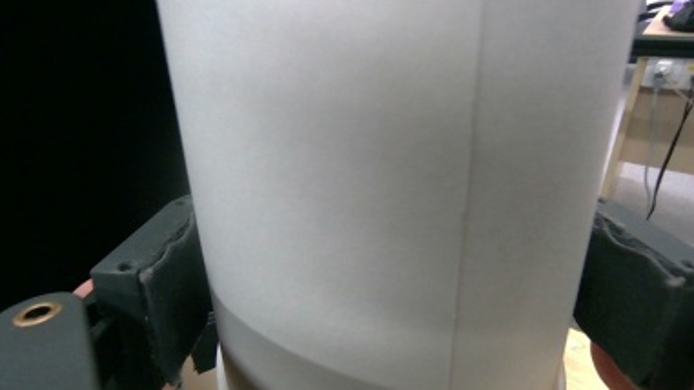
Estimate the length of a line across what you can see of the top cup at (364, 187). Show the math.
Physical size ≈ 6.1 cm
Endpoints: (192, 187), (598, 187)
Apparent size = 598 - 192 = 406 px
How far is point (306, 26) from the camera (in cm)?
4.3
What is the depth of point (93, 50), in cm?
87.5
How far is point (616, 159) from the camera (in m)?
1.359
